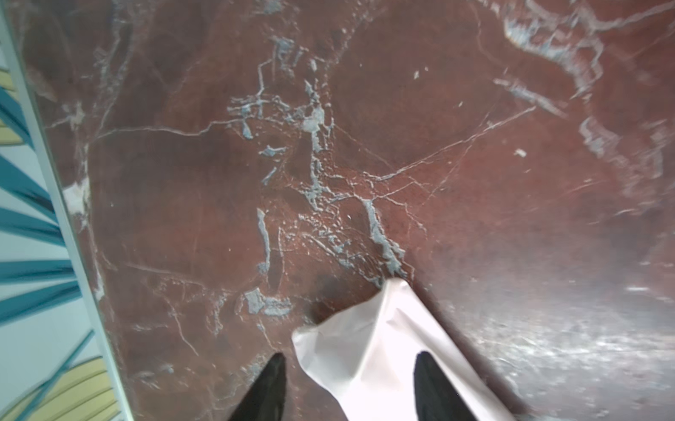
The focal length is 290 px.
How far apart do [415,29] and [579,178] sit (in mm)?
99

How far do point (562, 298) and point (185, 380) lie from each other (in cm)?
24.6

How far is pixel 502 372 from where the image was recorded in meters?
0.152

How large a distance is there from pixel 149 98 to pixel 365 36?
0.134m

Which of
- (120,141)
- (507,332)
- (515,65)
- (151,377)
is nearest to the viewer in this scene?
(515,65)

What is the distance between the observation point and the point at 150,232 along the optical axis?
197 millimetres

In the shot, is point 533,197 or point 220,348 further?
point 220,348

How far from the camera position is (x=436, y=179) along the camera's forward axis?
0.141 m

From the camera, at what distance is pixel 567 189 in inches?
4.97

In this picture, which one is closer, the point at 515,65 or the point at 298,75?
the point at 515,65

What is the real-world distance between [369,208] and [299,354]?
84 millimetres

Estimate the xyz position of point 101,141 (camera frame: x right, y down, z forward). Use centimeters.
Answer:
(-15.3, -4.3, 19.2)

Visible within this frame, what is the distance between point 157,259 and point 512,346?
0.731 ft

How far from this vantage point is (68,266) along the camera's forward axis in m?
0.285

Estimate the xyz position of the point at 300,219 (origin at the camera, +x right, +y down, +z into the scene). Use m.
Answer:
(-0.021, 0.004, 0.165)

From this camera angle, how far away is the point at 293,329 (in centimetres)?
18.2

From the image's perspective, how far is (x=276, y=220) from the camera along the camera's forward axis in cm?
16.9

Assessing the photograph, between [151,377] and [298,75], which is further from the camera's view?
[151,377]

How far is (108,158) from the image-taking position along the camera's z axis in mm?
194

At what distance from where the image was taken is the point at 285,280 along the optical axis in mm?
176

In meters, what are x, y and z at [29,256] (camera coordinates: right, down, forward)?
(-0.265, 0.037, 0.260)

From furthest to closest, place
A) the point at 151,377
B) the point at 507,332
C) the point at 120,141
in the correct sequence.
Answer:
the point at 151,377 → the point at 120,141 → the point at 507,332

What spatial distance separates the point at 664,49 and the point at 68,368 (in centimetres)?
45.9
